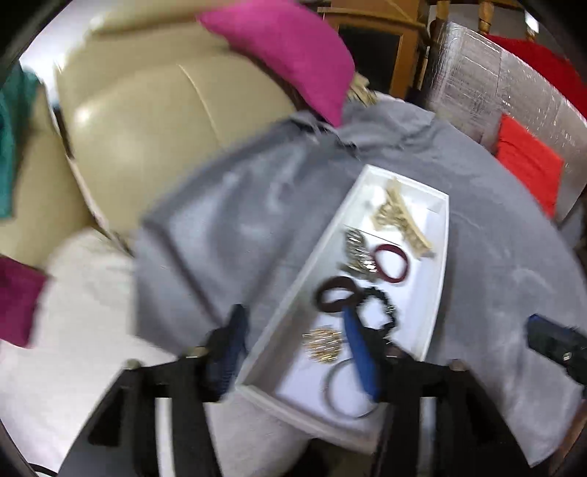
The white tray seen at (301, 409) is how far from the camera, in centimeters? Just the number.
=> 17.2
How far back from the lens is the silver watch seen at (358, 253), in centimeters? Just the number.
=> 25.7
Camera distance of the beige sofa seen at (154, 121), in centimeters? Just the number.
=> 26.7
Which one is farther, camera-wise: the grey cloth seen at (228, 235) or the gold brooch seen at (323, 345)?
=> grey cloth
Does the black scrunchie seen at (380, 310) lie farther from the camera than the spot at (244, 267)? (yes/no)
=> no
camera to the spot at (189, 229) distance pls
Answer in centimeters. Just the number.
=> 29.0
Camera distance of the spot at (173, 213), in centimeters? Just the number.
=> 30.1
